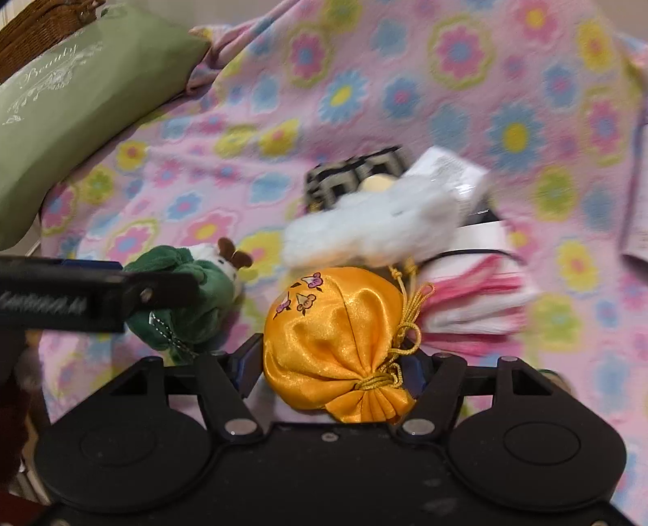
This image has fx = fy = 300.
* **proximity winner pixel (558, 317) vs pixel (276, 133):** Pixel (558, 317)
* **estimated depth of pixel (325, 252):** 17.2 centimeters
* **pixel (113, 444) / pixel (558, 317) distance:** 25.4 centimeters
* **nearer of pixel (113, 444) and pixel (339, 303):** Pixel (113, 444)
